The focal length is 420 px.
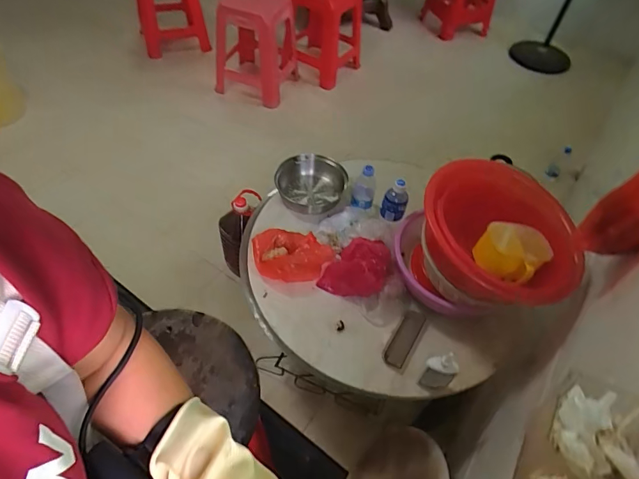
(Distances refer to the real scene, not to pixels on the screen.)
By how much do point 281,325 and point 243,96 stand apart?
1671mm

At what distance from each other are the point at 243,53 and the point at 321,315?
190.6cm

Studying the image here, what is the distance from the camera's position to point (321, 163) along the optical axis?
4.276 ft

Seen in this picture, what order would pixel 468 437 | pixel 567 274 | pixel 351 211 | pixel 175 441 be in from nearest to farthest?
pixel 175 441
pixel 567 274
pixel 351 211
pixel 468 437

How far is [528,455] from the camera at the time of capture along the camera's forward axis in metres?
0.454

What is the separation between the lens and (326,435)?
1.302 metres

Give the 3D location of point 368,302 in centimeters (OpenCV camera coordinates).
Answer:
(12.1, 15.6, 102.8)

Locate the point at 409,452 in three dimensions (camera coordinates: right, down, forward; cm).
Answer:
(22.5, 53.4, 103.9)

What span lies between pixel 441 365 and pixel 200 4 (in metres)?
2.164

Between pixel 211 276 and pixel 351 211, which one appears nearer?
pixel 351 211

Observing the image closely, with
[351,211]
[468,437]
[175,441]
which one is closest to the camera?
[175,441]

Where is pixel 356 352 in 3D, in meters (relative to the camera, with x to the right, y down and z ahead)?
(0.086, 0.265, 0.970)

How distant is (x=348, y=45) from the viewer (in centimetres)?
254.6

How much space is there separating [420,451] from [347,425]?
31.1 cm

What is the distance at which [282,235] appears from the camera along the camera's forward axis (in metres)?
1.123

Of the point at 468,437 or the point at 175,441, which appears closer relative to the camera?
the point at 175,441

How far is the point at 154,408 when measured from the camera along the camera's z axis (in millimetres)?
340

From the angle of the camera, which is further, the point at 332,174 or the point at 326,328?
the point at 332,174

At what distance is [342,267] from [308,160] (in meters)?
0.420

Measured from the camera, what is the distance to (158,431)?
0.335 metres

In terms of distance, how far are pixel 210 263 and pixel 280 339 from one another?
0.796 metres

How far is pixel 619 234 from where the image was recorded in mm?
723

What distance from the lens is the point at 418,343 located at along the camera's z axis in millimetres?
964
